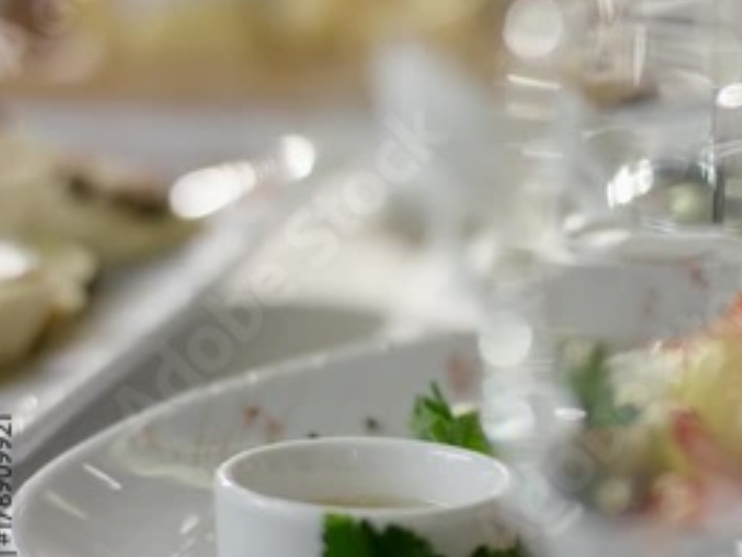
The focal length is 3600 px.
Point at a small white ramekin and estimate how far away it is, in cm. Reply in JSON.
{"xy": [349, 472], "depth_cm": 83.0}
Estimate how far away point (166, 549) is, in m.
0.846
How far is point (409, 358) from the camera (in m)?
0.992
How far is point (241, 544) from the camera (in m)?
0.790
